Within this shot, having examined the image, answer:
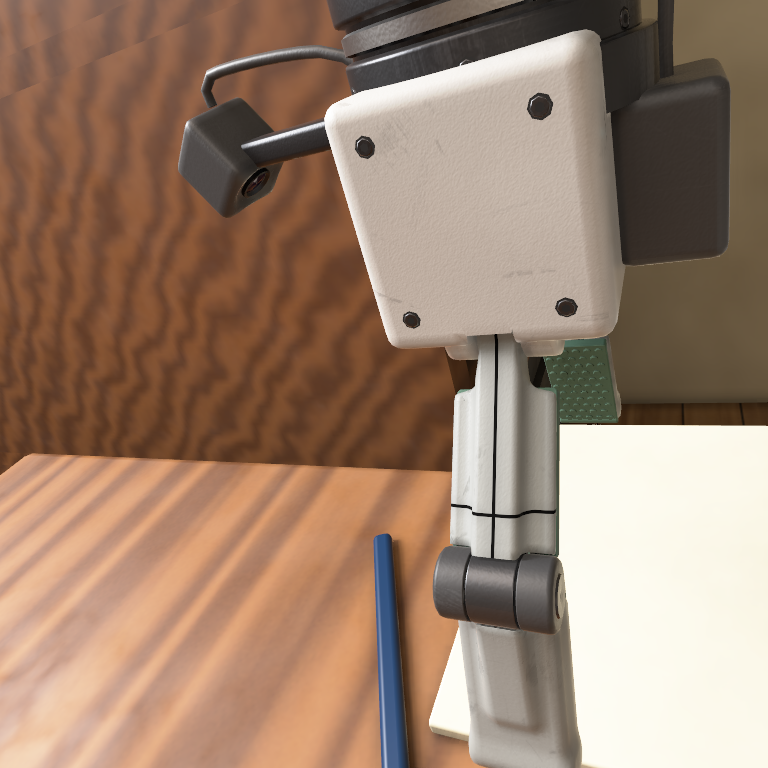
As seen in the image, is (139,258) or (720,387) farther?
(720,387)

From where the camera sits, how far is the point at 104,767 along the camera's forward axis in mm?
291

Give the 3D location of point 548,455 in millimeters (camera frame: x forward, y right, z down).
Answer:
(131, 36, 16)

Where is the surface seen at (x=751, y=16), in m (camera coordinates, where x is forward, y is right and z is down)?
(1.104, 0.682, -0.682)

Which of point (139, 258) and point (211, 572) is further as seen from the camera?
point (139, 258)

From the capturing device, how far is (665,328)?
148.4 cm

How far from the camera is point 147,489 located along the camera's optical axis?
500mm

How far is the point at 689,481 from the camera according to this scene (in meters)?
0.34

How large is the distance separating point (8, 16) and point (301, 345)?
34.6 centimetres

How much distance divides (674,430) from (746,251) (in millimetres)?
1177

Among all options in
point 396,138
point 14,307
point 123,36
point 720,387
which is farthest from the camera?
point 720,387

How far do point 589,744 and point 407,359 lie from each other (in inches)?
12.82

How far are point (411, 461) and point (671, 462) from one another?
0.27 meters

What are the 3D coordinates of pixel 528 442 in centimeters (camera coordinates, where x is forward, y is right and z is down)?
(13.2, 3.2, 1.3)

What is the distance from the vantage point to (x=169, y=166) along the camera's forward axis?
0.49m

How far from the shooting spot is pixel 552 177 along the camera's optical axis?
0.11 m

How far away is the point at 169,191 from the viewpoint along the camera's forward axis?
1.658 feet

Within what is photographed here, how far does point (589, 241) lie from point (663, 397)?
163.8 cm

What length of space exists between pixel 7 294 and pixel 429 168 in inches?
27.68

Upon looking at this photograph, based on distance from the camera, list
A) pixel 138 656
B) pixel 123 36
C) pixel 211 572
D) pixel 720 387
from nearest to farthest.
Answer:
pixel 138 656
pixel 211 572
pixel 123 36
pixel 720 387

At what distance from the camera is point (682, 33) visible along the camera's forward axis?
3.788 feet

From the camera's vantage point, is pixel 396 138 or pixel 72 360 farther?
pixel 72 360

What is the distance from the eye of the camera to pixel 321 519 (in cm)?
40.6
